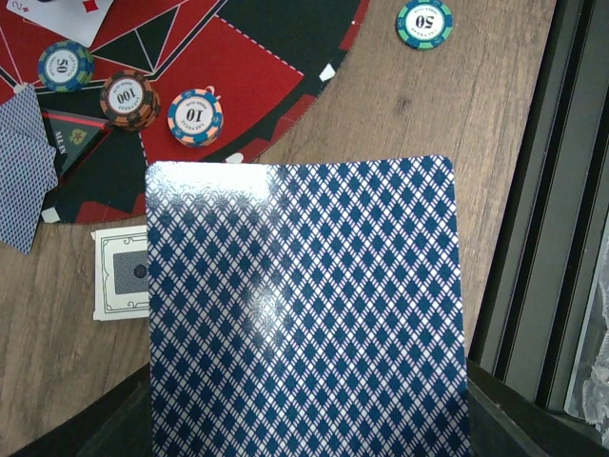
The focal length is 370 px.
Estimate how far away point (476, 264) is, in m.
0.258
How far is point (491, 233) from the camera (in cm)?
25.9
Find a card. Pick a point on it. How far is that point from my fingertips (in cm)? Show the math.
Where the fingertips would meet: at (310, 367), depth ≈ 9.5 cm
Card: at (121, 254), depth ≈ 26.1 cm
Forward = object depth − fingertip depth = 26.1 − 9.5 = 16.6 cm
Right of the fingertips ≈ -13.2 cm
Down from the fingertips ≈ -1.9 cm
Straight-line distance = √(forward² + right² + down²) = √(16.6² + (-13.2)² + (-1.9)²) = 21.3 cm
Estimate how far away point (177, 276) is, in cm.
6.9
